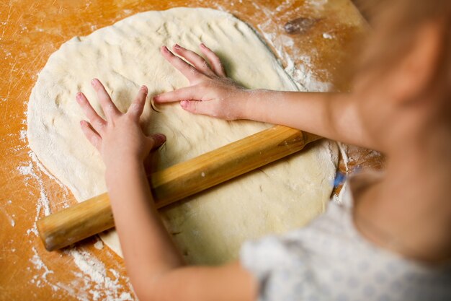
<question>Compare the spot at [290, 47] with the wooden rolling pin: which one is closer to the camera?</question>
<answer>The wooden rolling pin.</answer>
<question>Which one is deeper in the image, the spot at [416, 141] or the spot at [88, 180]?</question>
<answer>The spot at [88, 180].</answer>
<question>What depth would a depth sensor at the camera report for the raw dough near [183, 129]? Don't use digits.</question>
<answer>Nine hundred twenty-six millimetres.</answer>
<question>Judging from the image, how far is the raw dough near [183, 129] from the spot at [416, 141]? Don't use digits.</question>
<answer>Four hundred two millimetres.</answer>
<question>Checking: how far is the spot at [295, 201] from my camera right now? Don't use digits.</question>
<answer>Eight hundred ninety-two millimetres.</answer>
